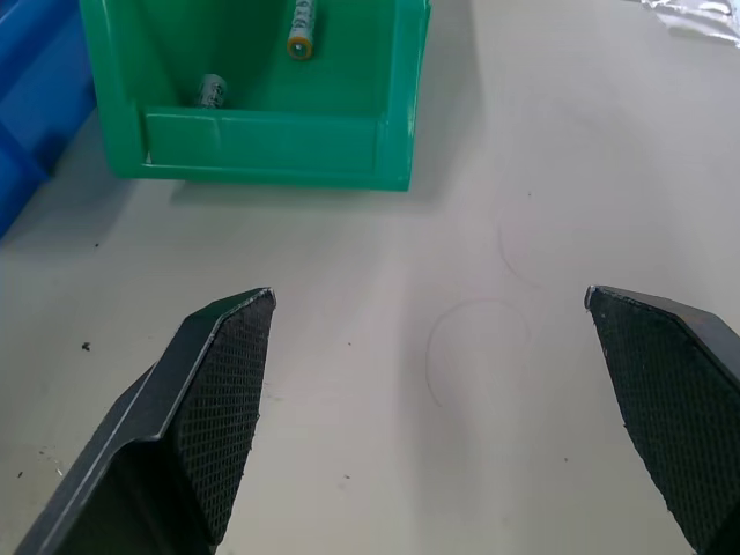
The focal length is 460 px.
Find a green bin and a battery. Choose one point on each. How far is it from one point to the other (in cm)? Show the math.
Green bin: pixel (353, 127), depth ≈ 18.0 cm
Battery: pixel (304, 41), depth ≈ 22.8 cm
Gap in the image plane ≈ 6.5 cm
Depth gap = 22.8 - 18.0 = 4.8 cm
Straight-line distance = sqrt(gap in the image plane^2 + depth gap^2) = sqrt(6.5^2 + 4.8^2) = 8.1 cm
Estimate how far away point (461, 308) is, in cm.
17.8
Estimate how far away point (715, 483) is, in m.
0.064
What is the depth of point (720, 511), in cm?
6.3
